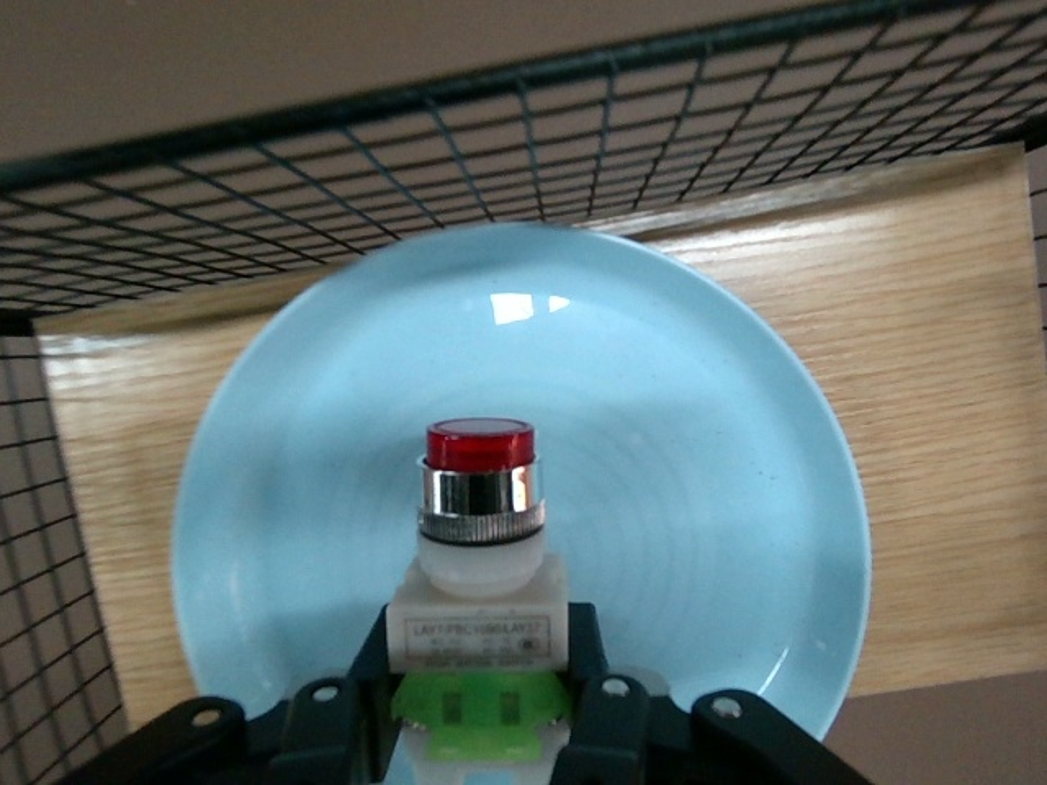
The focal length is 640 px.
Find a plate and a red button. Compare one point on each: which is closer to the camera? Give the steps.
Plate: pixel (710, 527), depth ≈ 18.2 cm
Red button: pixel (470, 442), depth ≈ 13.4 cm
Comparison: 13.4 < 18.2
Closer to the camera: red button
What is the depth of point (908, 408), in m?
0.188
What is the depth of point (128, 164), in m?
0.091
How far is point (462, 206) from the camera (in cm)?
15.7
